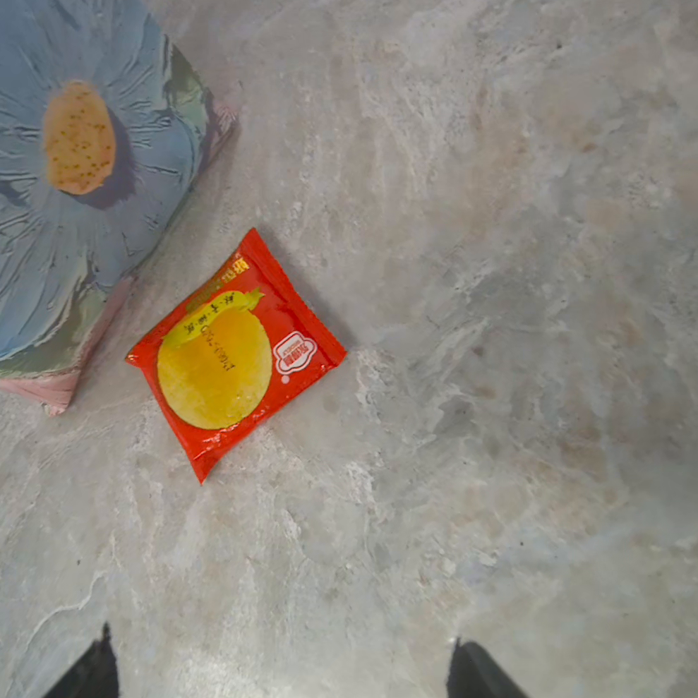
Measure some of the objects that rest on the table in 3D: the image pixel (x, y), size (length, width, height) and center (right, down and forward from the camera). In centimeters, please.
- red snack packet: [240, 348]; [9.2, 7.9, 2.4]; [-6.2, 0.3, 24.2] cm

